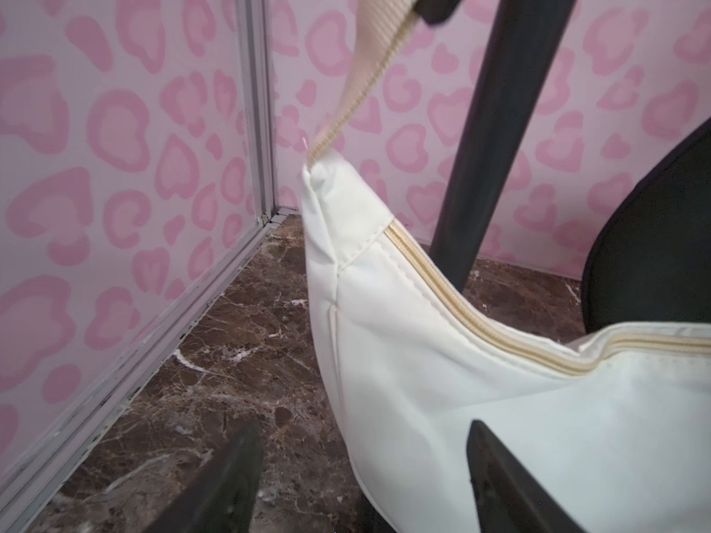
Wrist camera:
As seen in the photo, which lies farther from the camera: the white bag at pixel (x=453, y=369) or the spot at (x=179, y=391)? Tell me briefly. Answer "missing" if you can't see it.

Farther: the spot at (x=179, y=391)

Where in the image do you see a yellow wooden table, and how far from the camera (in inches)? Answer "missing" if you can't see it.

missing

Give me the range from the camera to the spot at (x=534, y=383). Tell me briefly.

It's about 4.8 inches away.

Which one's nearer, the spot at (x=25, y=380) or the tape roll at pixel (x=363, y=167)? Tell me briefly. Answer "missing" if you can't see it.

missing

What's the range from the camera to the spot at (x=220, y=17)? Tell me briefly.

Roughly 15.0 inches from the viewpoint.

